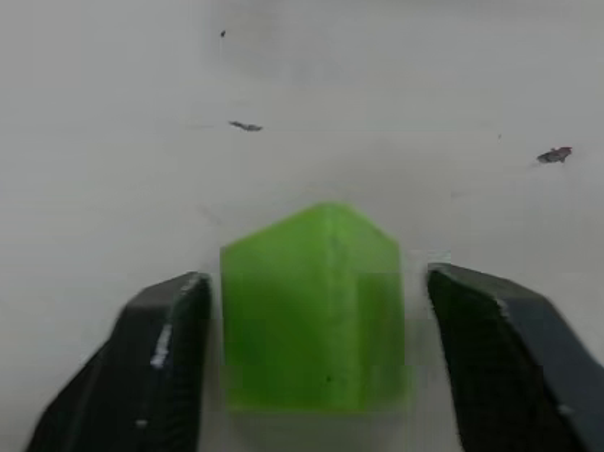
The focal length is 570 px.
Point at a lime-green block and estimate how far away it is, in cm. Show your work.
Location: (312, 296)
Edges: (305, 209), (319, 411)
Span in the image = sqrt((319 - 305)^2 + (411 - 209)^2) = 202 px
Actual span: about 3.1 cm
Distance from the camera = focal length * actual span / span in the image = 570 * 3.1 / 202 = 8.7 cm
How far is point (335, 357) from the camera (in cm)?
8.3
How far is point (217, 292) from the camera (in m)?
0.098
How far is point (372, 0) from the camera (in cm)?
11.5
